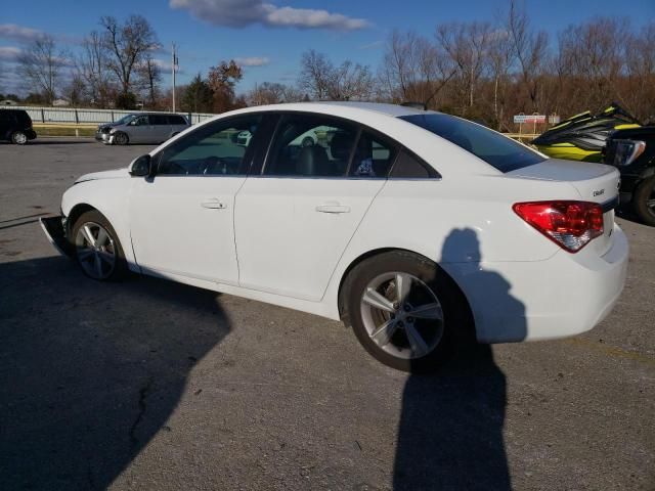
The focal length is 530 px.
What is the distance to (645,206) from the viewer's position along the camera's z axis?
24.8 ft

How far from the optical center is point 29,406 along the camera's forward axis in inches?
113

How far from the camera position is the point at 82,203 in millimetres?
4719

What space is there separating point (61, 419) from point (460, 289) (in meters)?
2.25

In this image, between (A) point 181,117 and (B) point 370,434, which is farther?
(A) point 181,117

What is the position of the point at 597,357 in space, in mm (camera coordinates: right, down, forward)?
(1798, 747, 3520)

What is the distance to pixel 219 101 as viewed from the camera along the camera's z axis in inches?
2295

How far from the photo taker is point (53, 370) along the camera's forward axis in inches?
129

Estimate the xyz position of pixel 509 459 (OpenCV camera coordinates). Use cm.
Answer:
(85, 101, 248)

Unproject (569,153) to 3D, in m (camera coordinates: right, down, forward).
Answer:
(4.44, -1.68, 9.67)

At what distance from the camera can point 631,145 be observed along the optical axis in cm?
753

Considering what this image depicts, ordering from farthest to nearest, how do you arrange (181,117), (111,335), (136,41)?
(136,41)
(181,117)
(111,335)

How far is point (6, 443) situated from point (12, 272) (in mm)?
3098

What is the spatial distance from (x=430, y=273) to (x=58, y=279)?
147 inches

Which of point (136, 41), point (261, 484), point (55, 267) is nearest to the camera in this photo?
point (261, 484)

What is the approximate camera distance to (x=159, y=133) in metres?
29.8

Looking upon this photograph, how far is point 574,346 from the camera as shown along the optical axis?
3693 millimetres

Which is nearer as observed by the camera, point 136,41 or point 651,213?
point 651,213

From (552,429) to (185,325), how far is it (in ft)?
8.48

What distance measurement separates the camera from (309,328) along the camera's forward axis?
3975 millimetres

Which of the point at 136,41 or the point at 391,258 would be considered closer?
the point at 391,258

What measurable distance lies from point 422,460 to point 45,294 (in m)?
3.65

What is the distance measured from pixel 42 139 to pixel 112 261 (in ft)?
98.0
